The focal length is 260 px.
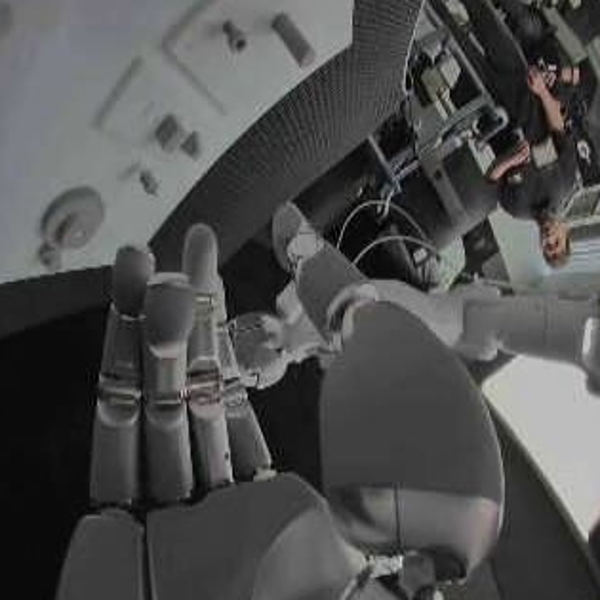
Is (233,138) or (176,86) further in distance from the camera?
(233,138)

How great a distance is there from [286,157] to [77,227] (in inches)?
13.33

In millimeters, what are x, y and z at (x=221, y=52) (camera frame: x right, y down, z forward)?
(-56, -156, 160)

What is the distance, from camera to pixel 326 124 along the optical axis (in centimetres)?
41.3

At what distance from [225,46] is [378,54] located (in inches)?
10.18

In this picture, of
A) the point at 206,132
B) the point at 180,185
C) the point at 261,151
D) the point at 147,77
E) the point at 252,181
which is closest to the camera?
the point at 147,77

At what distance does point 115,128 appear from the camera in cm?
14.8

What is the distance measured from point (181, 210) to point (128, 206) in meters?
0.102

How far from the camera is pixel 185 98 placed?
0.575 ft

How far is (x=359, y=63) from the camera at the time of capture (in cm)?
30.1

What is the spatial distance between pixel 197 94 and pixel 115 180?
96mm

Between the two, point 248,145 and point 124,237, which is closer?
point 124,237

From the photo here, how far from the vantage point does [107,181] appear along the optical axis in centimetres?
18.1

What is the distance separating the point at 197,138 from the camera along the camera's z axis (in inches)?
8.35

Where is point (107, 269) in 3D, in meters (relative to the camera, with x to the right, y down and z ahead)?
(-0.268, -0.040, 0.295)

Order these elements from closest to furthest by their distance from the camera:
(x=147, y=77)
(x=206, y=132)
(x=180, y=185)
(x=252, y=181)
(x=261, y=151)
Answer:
1. (x=147, y=77)
2. (x=206, y=132)
3. (x=180, y=185)
4. (x=261, y=151)
5. (x=252, y=181)

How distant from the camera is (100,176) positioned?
16.9 cm

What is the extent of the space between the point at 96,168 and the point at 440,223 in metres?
1.280

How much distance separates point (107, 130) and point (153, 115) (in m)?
0.038

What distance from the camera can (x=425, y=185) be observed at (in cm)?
111.3

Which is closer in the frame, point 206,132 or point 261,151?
point 206,132

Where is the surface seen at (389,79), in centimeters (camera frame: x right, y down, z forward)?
(16.4, -31.8, 38.7)

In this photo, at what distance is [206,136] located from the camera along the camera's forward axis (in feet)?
0.774
